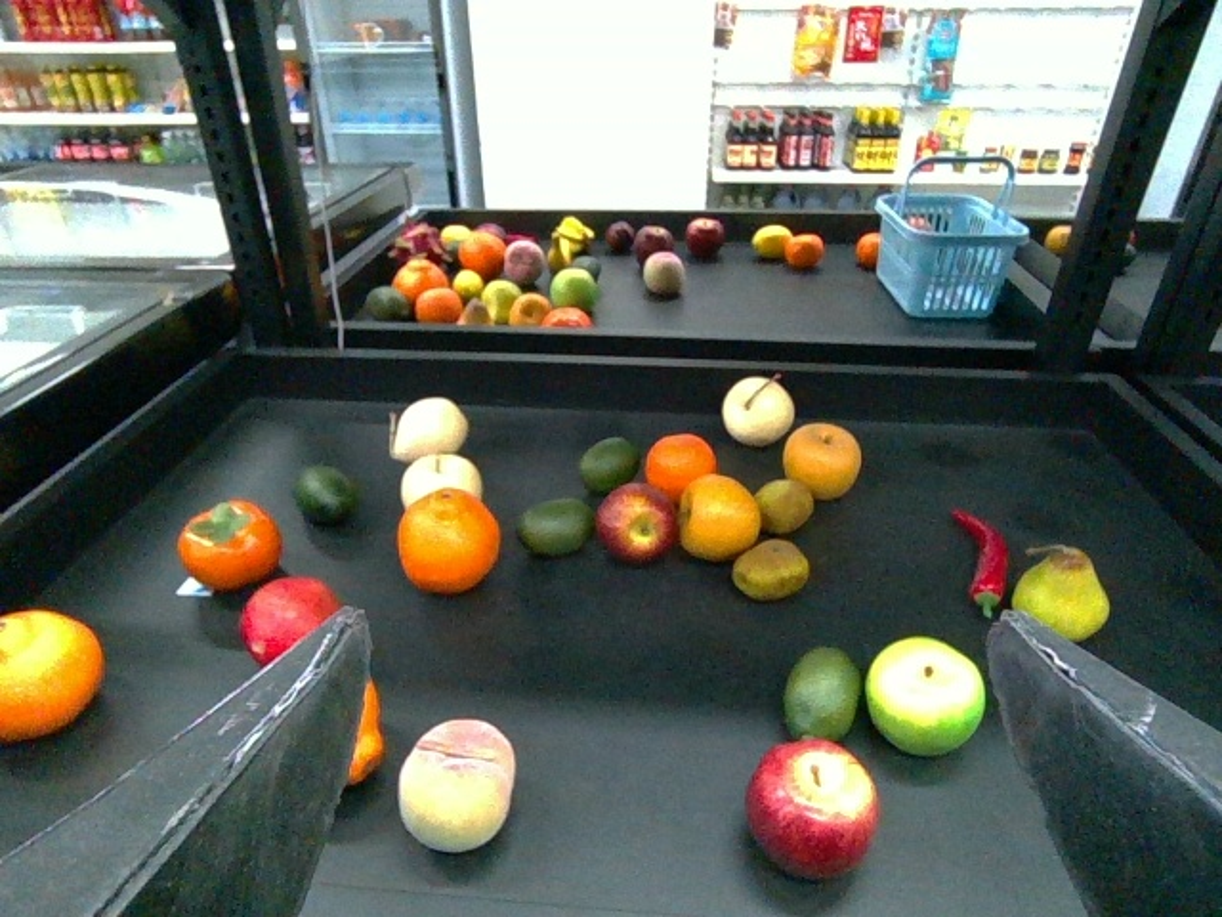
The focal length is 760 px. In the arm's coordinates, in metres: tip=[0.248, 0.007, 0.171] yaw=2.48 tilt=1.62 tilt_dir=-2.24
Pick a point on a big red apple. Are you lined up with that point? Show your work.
Big red apple: at (812, 805)
Where the gripper would land, going straight down: below the image
Gap right in the image ≈ 0.108 m
Gap up in the image ≈ 0.247 m
Image right, in the arm's axes = (cos(yaw), sin(yaw)) = (cos(2.48), sin(2.48)) = (-0.789, 0.614)
Image up, in the arm's axes = (-sin(yaw), cos(yaw)) = (-0.614, -0.789)
Move = gap right × image right + gap up × image up = 0.108 × (-0.789, 0.614) + 0.247 × (-0.614, -0.789) = (-0.237, -0.129) m
Goal = tip + move = (0.248, 0.007) + (-0.237, -0.129) = (0.011, -0.122) m
Length of the move = √((-0.237)² + (-0.129)²) = 0.270 m
Lined up (within 0.02 m)? 0.270 ≥ 0.02, so no
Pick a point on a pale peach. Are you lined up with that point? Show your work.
Pale peach: at (455, 784)
Where the gripper would land, going straight down: below the image
Gap right in the image ≈ -0.120 m
Gap up in the image ≈ 0.263 m
Image right, in the arm's axes = (cos(yaw), sin(yaw)) = (cos(2.48), sin(2.48)) = (-0.789, 0.614)
Image up, in the arm's axes = (-sin(yaw), cos(yaw)) = (-0.614, -0.789)
Move = gap right × image right + gap up × image up = -0.120 × (-0.789, 0.614) + 0.263 × (-0.614, -0.789) = (-0.067, -0.281) m
Goal = tip + move = (0.248, 0.007) + (-0.067, -0.281) = (0.181, -0.274) m
Length of the move = √((-0.067)² + (-0.281)²) = 0.289 m
Lined up (within 0.02 m)? 0.289 ≥ 0.02, so no
